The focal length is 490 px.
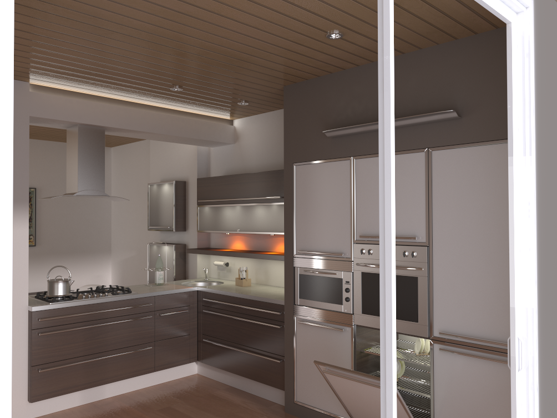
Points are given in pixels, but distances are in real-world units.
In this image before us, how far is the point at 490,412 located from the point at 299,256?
1.72 m

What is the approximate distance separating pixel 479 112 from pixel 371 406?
198cm

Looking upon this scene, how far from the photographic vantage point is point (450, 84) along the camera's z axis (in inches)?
121

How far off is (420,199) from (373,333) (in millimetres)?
1153

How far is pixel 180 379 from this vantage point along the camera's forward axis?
4880 mm

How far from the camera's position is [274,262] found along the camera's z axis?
5.02 m

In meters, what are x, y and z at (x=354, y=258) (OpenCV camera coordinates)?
(0.55, 0.36, 3.58)

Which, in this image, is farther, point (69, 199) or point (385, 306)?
point (69, 199)

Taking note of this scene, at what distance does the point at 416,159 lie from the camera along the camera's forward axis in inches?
128

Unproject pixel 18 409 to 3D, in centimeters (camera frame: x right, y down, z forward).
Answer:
(-205, 158, 387)

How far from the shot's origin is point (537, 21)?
231 cm

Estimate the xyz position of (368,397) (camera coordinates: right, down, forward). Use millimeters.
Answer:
(578, 1210, 3155)

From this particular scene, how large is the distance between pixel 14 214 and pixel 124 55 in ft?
5.25

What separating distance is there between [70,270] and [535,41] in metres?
6.59

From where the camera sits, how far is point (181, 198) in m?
5.84

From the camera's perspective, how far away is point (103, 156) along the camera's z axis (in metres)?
4.48

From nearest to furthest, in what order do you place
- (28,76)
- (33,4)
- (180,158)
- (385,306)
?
1. (385,306)
2. (33,4)
3. (28,76)
4. (180,158)

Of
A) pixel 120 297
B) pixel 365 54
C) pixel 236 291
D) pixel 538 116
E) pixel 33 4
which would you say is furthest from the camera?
pixel 236 291

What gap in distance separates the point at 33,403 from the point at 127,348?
0.84 meters

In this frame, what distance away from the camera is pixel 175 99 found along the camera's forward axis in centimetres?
455

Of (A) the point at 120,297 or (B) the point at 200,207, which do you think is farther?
(B) the point at 200,207

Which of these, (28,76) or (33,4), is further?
(28,76)

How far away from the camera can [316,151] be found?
12.6ft
